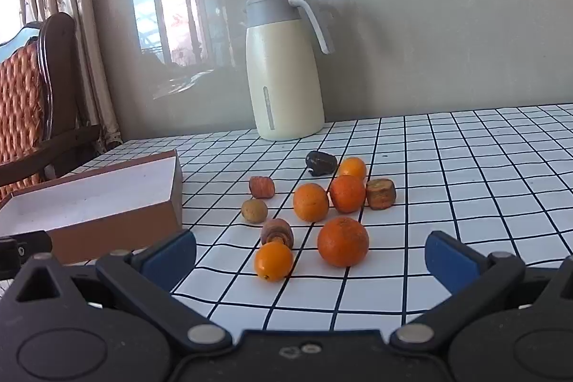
- If an ultrasonic sensor beside the lens pinged both, which echo would return last: the big orange at (x=342, y=239) or the cream thermos jug at (x=282, y=71)?
Options: the cream thermos jug | the big orange
- the cream thermos jug
- First claim: the big orange at (x=342, y=239) is closer to the camera than the cream thermos jug at (x=282, y=71). Second claim: the cream thermos jug at (x=282, y=71) is closer to the camera than the big orange at (x=342, y=239). Which should be rejected, the second claim or the first claim?
Options: the first claim | the second claim
- the second claim
